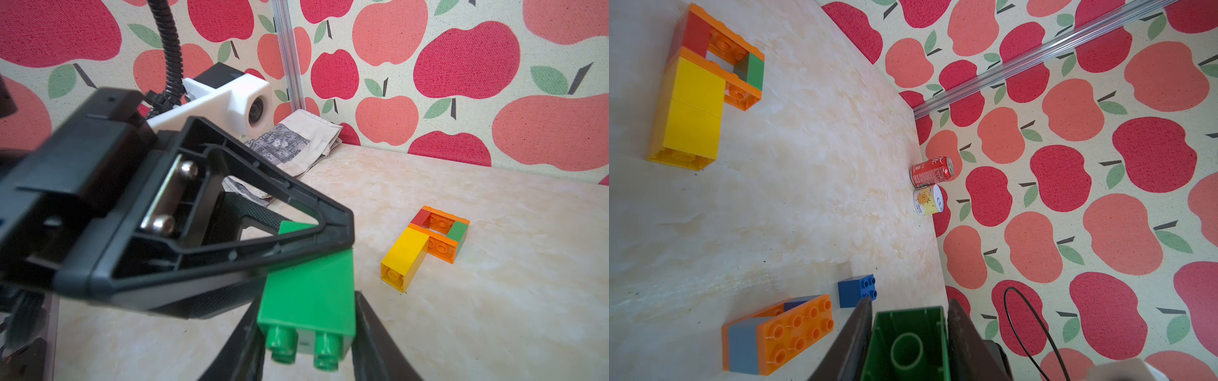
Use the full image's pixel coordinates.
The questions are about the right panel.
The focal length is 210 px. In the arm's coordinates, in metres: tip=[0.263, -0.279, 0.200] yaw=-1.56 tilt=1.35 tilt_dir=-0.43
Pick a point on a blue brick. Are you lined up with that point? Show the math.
Blue brick: pixel (856, 292)
Where the gripper would land, going straight down: (909, 306)
Offset right in the picture ≈ 0.141 m, ignoring height (the point only appears left of the landing spot because of the viewpoint)
Offset up in the picture ≈ 0.041 m
Picture right, in the arm's axes = (cos(yaw), sin(yaw)) = (cos(-1.56), sin(-1.56)) = (0.011, -1.000)
Picture up, in the arm's axes = (-sin(yaw), cos(yaw)) = (1.000, 0.011)
Move = offset right × picture right + offset up × picture up = 0.141 × (0.011, -1.000) + 0.041 × (1.000, 0.011) = (0.043, -0.141) m
Target = tip + move = (0.263, -0.279) + (0.043, -0.141) = (0.306, -0.420) m
Length of the move = √(0.043² + (-0.141)²) = 0.147 m
Lined up (within 0.02 m)? 0.147 ≥ 0.02, so no
